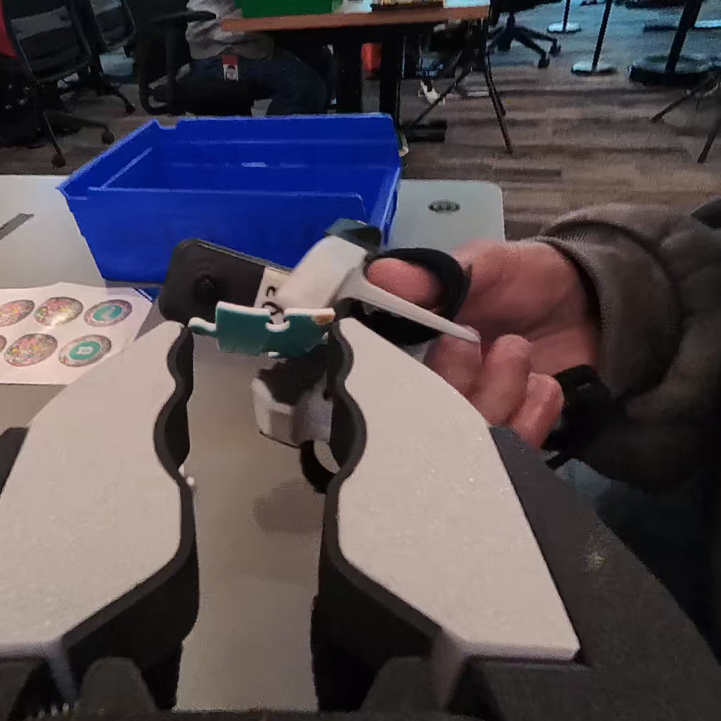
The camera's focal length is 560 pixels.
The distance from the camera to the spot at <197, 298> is 0.270 metres.
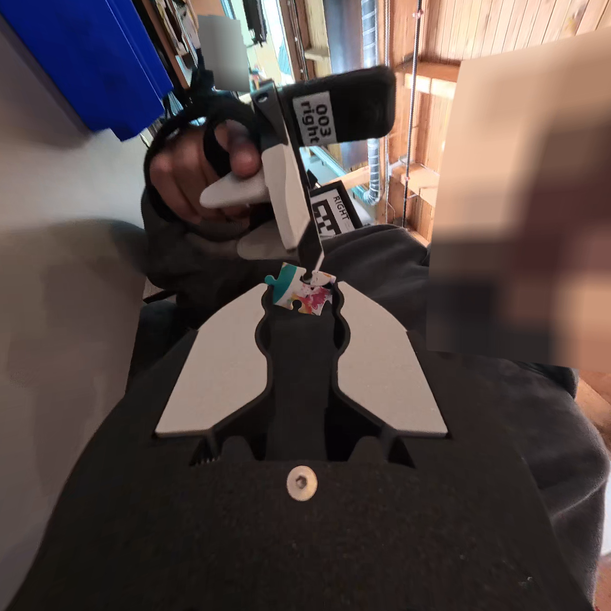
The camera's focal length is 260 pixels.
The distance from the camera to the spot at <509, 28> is 2.266 metres.
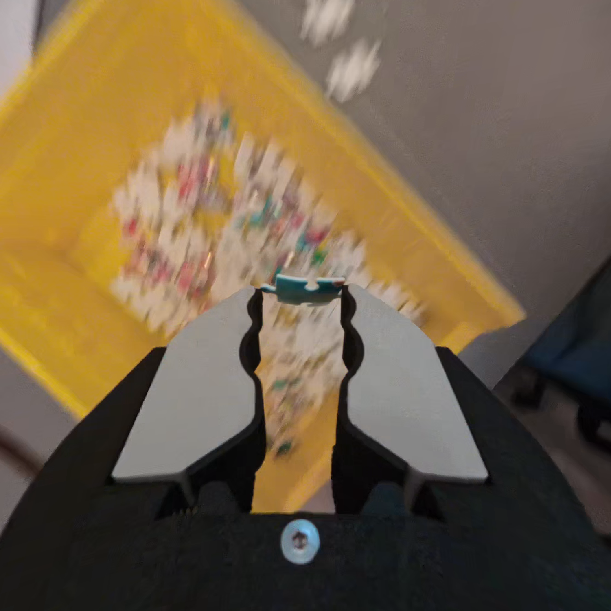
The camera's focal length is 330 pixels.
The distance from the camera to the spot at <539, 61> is 0.264 metres.
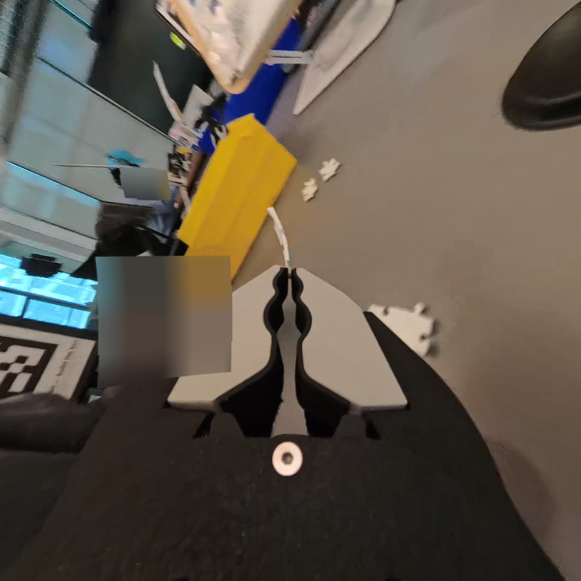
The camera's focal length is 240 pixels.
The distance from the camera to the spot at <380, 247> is 0.223 metres.
